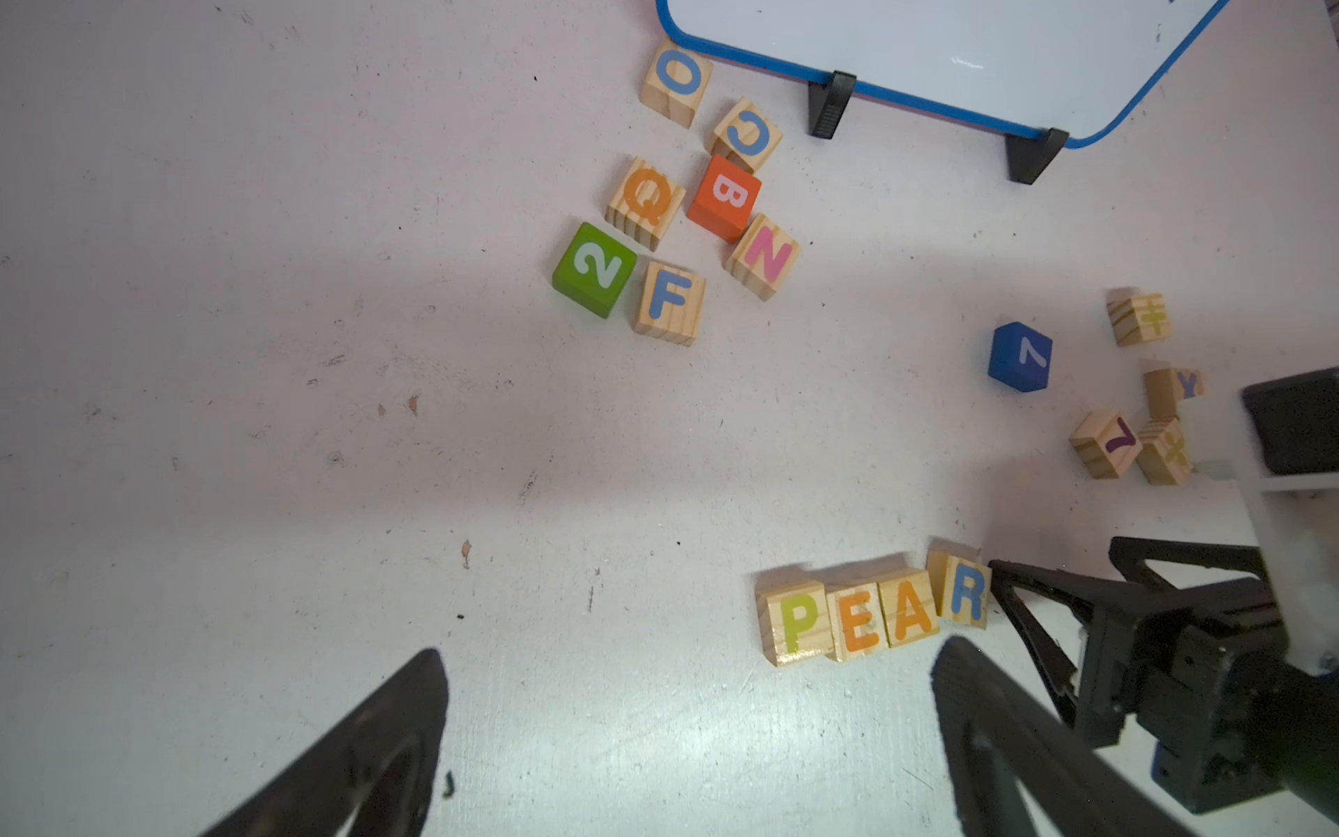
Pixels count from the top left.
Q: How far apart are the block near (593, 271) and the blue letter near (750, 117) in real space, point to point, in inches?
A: Approximately 4.9 inches
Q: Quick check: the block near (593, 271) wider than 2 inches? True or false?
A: False
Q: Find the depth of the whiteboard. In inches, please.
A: Approximately 10.5 inches
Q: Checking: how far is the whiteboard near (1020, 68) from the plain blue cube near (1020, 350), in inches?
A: Approximately 5.9 inches
